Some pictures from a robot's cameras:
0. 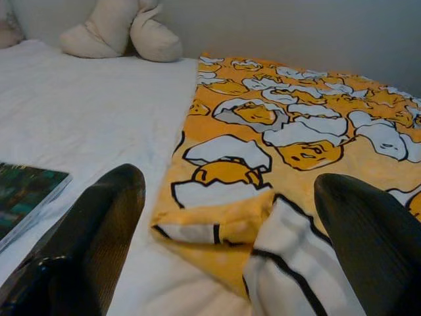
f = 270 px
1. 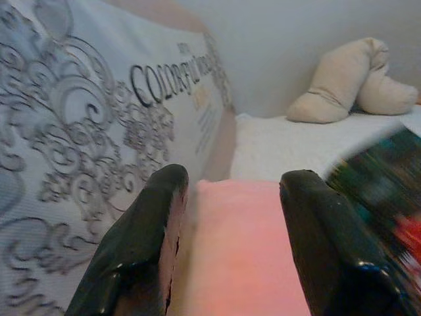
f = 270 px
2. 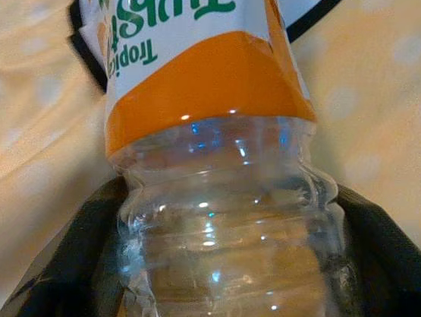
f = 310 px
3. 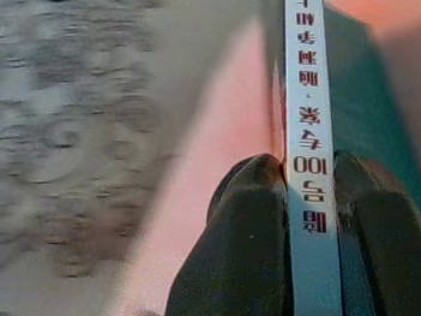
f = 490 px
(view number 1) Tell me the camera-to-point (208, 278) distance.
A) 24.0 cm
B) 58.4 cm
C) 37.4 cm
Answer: A) 24.0 cm
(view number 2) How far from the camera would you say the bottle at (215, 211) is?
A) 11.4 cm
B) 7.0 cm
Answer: B) 7.0 cm
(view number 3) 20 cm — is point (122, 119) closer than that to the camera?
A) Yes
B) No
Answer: B) No
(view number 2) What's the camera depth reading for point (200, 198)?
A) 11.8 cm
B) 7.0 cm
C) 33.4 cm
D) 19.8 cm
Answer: B) 7.0 cm
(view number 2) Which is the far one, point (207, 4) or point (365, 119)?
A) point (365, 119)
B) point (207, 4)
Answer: A) point (365, 119)
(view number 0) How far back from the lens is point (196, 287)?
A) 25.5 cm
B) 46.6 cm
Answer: A) 25.5 cm
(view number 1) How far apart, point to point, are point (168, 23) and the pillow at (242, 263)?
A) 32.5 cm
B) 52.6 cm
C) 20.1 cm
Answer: B) 52.6 cm
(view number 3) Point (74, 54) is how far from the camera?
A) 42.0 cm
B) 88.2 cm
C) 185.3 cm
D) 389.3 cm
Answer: A) 42.0 cm
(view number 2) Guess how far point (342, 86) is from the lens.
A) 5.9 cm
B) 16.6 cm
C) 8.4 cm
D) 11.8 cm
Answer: D) 11.8 cm
